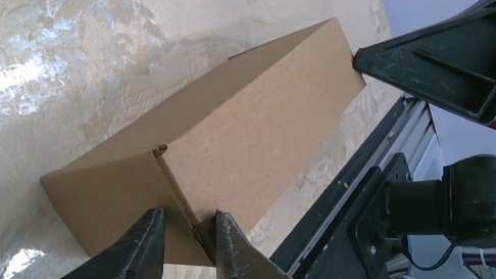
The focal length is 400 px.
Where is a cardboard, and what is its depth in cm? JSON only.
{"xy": [228, 142], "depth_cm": 15.7}
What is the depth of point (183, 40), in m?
0.281
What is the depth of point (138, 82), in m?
0.247
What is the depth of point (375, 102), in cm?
53.2
